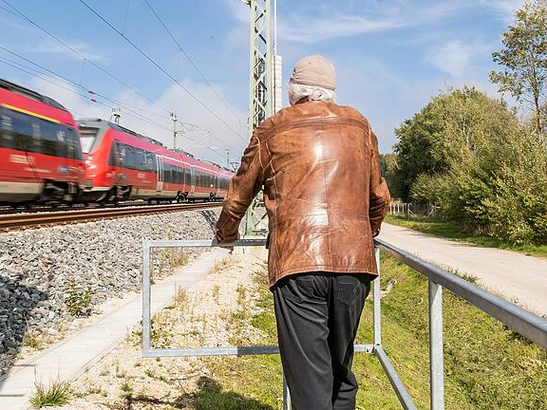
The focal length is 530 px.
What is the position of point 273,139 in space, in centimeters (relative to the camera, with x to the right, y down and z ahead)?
(0, -29, 239)

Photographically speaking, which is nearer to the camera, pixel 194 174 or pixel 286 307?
pixel 286 307

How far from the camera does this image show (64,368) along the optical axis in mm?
4669

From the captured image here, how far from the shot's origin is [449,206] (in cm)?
3231

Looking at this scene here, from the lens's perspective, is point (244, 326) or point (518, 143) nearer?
point (244, 326)

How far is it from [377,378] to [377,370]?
418 millimetres

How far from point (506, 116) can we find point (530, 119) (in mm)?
10516

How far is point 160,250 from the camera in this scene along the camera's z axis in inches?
496

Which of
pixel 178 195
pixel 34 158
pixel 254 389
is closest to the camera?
pixel 254 389

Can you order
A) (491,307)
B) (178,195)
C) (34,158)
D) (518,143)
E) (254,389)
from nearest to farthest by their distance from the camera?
(491,307) → (254,389) → (34,158) → (518,143) → (178,195)

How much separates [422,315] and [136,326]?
823cm

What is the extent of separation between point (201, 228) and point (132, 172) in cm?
534

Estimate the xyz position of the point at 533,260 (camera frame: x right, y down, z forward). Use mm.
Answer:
(9089, 1944, 18418)

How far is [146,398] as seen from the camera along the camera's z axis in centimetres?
424

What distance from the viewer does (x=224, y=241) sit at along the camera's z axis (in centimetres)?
302

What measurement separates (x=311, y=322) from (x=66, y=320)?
532 centimetres

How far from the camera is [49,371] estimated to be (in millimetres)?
4616

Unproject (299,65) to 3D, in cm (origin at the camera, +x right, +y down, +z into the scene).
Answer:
(12, -65, 248)

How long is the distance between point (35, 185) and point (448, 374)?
38.0 ft

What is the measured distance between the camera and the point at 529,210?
22355 mm

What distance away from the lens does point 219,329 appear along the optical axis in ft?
22.6

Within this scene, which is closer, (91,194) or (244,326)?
(244,326)

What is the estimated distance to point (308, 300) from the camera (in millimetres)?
2276
